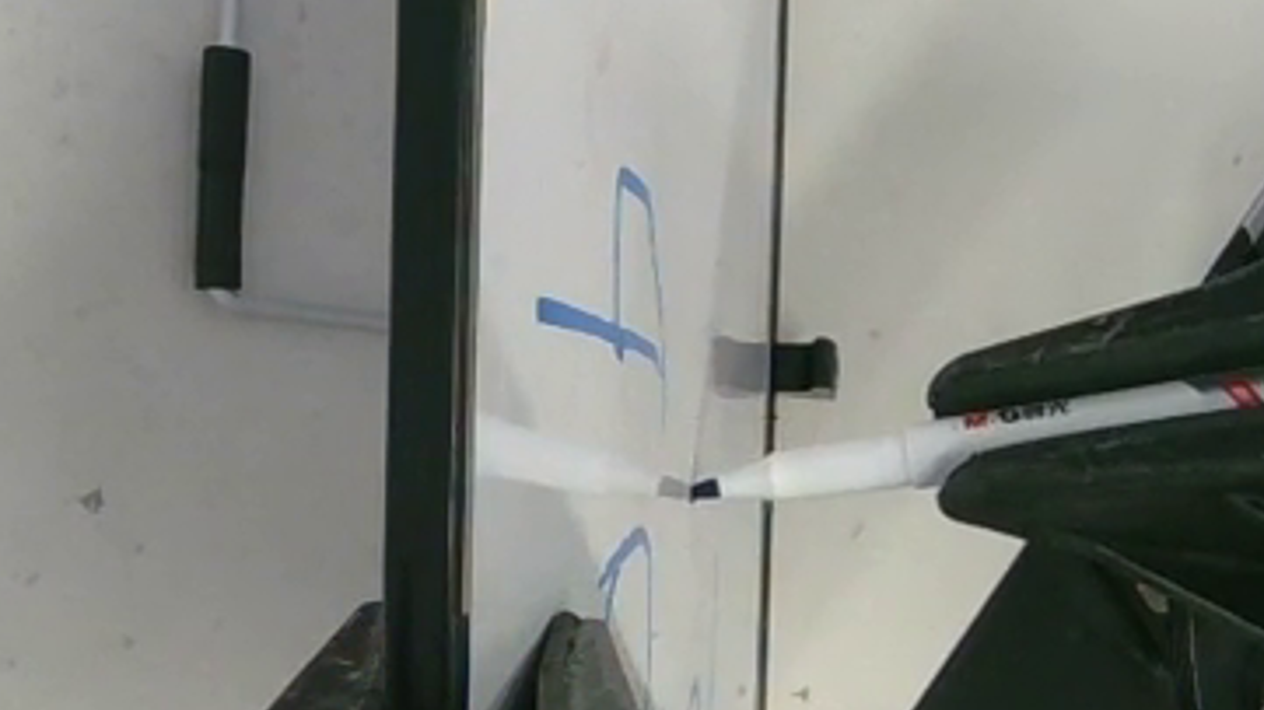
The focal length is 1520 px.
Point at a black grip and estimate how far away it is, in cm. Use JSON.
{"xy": [229, 64], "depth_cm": 33.2}
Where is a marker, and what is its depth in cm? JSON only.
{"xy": [898, 459], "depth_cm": 22.7}
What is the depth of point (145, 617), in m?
0.327
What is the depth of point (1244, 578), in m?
0.231
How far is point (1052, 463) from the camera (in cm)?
21.2
